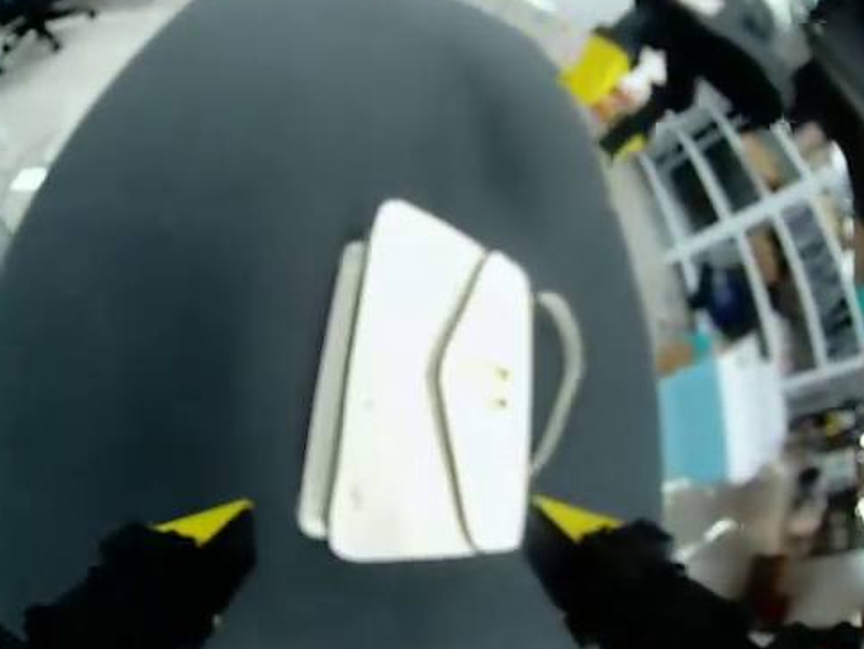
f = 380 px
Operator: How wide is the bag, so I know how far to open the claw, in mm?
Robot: It measures about 135 mm.
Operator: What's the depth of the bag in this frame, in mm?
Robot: 197 mm, roughly.
